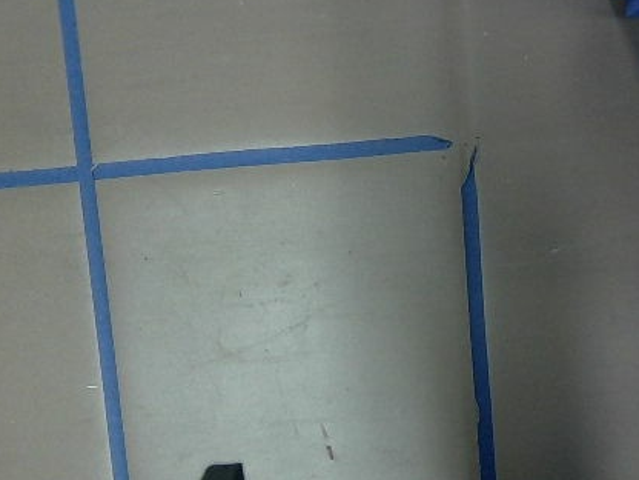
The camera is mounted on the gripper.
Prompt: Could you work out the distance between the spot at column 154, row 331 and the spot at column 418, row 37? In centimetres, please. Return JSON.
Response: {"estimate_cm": 25.1}

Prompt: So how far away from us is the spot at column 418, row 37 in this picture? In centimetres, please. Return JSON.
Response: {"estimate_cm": 44.0}

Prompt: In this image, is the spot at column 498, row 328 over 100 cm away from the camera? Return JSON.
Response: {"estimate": false}

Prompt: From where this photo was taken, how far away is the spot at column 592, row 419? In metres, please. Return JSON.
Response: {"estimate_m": 0.444}

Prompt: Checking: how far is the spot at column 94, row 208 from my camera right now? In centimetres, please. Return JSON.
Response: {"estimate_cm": 47.0}

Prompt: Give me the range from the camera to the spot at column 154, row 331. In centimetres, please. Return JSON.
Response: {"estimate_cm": 47.1}

